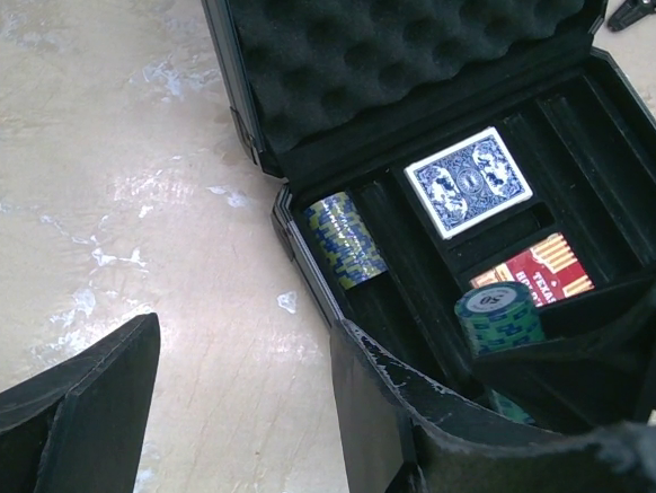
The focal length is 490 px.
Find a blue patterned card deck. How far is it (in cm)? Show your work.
Pixel: (470, 184)
Opposite edges: (451, 147), (486, 218)
Apparent span = √((486 − 451)² + (218 − 147)²) = 79 px
Real span ≈ 6.4 cm
Depth = focal length × real span / apparent span = 490 × 6.4 / 79 = 39.7 cm
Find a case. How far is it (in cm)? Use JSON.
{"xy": [387, 62], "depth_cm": 35.1}
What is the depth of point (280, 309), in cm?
38.1
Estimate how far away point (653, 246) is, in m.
0.413
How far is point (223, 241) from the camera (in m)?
0.388
